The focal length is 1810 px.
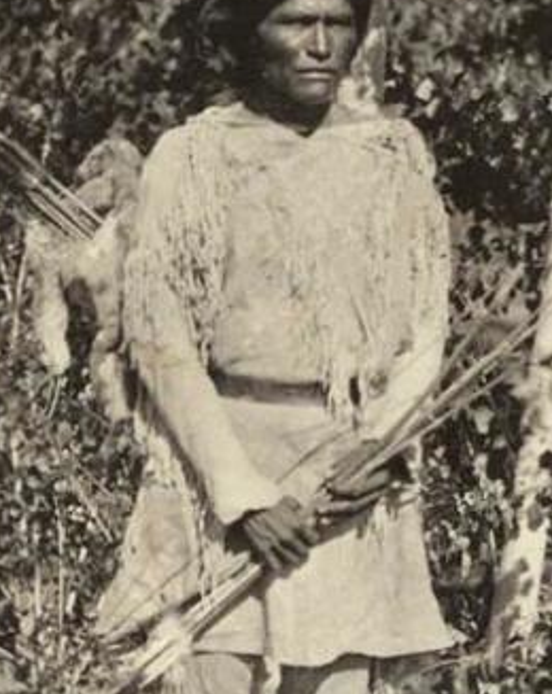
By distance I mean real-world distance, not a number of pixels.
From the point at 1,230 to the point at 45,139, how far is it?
0.40m

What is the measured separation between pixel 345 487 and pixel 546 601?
156 cm

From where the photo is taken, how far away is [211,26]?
3.40 metres

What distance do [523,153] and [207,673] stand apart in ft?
6.28

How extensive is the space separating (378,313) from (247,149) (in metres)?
0.39

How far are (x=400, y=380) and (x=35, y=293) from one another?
3.57 ft

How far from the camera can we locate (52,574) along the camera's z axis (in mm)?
5579

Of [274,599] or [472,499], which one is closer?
[274,599]

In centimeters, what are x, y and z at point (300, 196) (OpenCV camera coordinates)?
(4, -28, 333)

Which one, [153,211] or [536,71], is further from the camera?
[536,71]

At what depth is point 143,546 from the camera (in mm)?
3483

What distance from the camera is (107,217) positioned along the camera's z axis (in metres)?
4.14

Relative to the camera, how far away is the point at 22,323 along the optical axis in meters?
5.47

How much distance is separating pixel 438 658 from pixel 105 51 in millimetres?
1949

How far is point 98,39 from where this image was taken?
5.15 m

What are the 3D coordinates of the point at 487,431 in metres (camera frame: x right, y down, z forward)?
(0.56, 0.22, 4.80)

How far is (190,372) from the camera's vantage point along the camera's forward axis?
3330mm

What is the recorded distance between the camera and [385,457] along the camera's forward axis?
10.9ft

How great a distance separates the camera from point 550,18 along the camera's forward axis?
4702mm

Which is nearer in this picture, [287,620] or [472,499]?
[287,620]

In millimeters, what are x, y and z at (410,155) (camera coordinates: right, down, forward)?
(254, -360, 3437)
